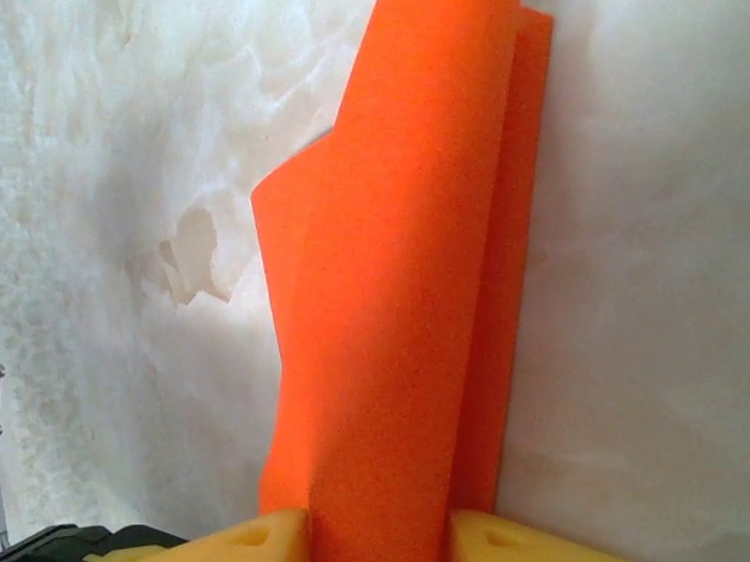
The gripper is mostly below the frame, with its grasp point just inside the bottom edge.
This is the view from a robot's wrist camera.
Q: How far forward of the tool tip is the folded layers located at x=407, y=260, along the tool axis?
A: That'd be 0.8 centimeters.
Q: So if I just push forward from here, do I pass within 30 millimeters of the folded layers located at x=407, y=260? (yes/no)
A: No
